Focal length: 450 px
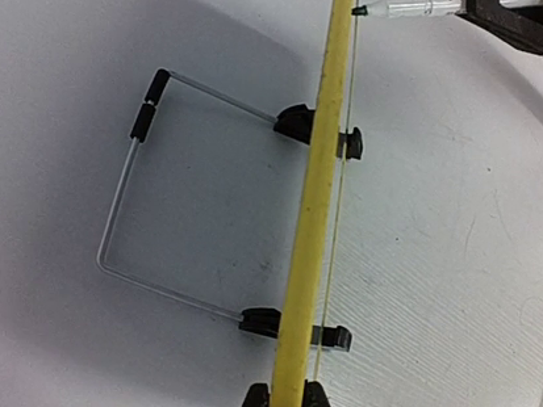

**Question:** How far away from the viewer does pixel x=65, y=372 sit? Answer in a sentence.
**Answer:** The camera is 9.0 in from pixel x=65, y=372.

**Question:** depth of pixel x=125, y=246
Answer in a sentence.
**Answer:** The camera is 10.7 in from pixel x=125, y=246.

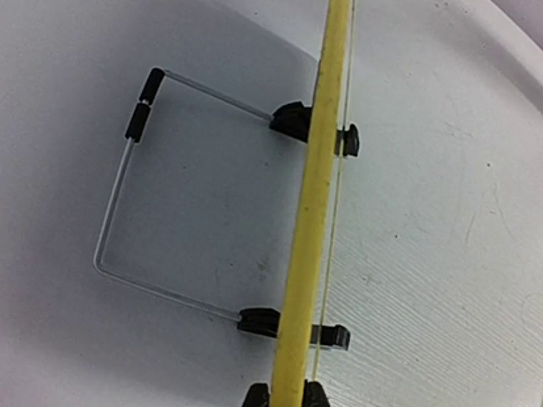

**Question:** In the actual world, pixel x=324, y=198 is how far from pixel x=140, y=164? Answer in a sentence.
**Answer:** That's roughly 9.1 in.

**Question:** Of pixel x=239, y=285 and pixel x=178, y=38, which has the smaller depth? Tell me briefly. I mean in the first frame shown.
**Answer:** Closer: pixel x=239, y=285

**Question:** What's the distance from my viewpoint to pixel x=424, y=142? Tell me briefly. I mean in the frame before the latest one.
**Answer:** Depth: 16.5 in.

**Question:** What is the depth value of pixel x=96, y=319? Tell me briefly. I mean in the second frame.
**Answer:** Depth: 9.8 in.

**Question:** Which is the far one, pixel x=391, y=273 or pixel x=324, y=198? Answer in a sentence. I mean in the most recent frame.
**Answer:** My answer is pixel x=391, y=273.

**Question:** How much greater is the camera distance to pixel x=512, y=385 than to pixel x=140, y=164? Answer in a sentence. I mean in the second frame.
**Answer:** Pixel x=512, y=385 is 2.1 in farther back.

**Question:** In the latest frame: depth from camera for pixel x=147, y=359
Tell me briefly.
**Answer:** Somewhere near 9.9 in.

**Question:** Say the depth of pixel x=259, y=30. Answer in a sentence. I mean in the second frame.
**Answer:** I'd estimate 15.1 in.

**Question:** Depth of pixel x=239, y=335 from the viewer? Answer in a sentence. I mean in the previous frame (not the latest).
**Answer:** The camera is 11.0 in from pixel x=239, y=335.

